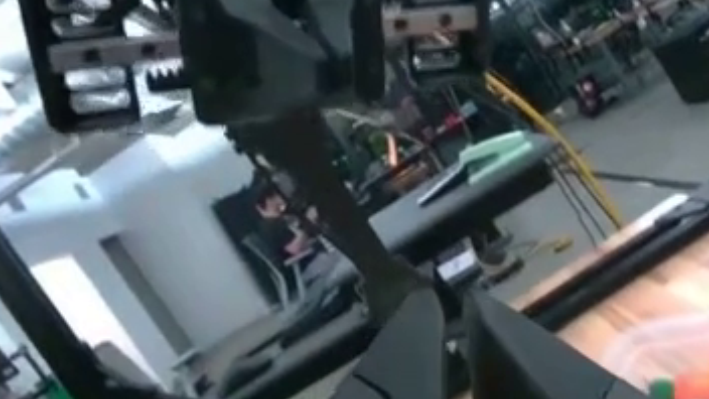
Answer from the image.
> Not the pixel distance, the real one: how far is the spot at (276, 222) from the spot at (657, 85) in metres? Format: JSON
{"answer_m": 3.3}
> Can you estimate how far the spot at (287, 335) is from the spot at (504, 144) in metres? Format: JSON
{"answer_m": 0.6}
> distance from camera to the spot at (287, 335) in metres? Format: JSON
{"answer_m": 1.3}
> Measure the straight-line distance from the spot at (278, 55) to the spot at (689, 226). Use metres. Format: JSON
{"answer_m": 0.7}
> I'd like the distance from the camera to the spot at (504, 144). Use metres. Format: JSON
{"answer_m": 1.1}
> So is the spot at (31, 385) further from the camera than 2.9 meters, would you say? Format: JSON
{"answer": true}
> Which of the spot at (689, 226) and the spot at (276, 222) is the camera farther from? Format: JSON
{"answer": "spot at (276, 222)"}
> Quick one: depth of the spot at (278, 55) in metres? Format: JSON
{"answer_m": 0.2}
